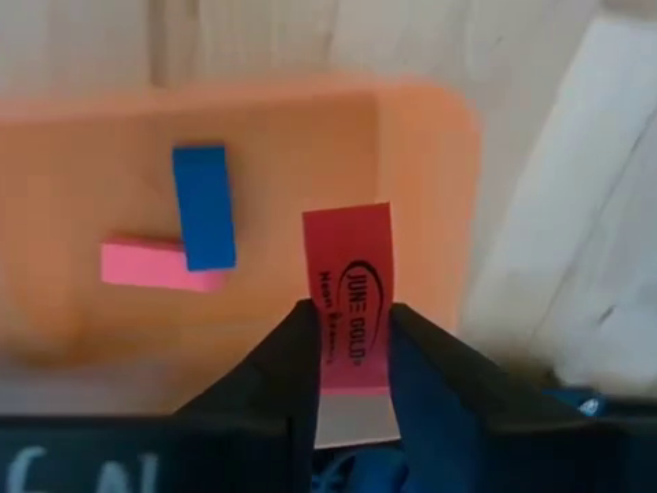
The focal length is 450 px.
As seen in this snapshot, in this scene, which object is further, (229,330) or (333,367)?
(229,330)

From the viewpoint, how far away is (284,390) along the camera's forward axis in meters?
0.063

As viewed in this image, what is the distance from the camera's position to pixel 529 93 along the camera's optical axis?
174 millimetres

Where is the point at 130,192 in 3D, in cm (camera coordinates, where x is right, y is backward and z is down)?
(-8.0, -17.5, -2.2)

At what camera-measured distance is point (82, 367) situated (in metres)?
0.215

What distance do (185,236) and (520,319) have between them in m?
0.170

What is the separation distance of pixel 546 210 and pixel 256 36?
0.143 m

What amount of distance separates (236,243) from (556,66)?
14.5 centimetres

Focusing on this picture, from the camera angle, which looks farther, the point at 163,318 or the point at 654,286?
the point at 654,286

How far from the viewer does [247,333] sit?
0.215 meters

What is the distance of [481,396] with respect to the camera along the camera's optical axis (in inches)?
2.45

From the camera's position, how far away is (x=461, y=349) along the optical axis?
78mm

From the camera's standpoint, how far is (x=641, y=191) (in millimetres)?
201

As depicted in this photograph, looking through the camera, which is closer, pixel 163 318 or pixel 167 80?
pixel 167 80

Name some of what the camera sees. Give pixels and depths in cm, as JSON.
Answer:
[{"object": "blue eraser", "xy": [204, 206], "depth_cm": 17.2}, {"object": "red eraser", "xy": [351, 304], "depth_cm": 9.8}, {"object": "translucent orange bin", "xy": [40, 248], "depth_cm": 18.2}, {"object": "pink eraser", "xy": [153, 264], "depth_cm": 18.7}]

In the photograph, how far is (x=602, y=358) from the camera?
9.86 inches

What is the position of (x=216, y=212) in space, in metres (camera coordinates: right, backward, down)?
(-0.044, -0.174, -0.013)

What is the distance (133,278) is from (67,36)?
0.315ft
